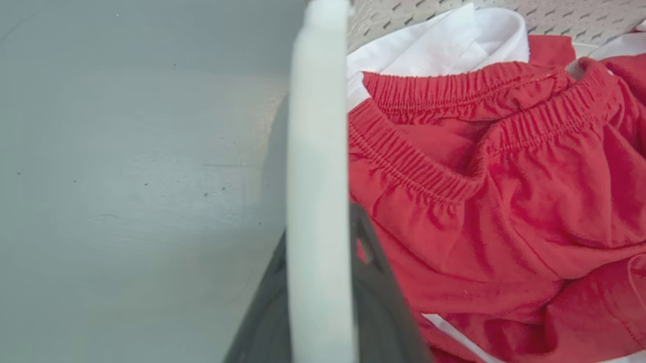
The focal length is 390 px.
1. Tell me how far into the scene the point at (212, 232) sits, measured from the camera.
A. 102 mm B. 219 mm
B. 219 mm
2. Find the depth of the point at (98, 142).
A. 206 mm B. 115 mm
A. 206 mm
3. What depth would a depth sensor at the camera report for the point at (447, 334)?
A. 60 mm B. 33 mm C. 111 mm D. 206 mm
D. 206 mm
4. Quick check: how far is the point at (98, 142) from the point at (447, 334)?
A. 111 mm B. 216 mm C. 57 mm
B. 216 mm
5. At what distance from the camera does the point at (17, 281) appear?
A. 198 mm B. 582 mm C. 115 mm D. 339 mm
A. 198 mm
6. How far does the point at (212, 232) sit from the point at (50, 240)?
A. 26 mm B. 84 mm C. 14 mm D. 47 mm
B. 84 mm
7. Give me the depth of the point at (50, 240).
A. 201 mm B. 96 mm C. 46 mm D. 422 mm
A. 201 mm
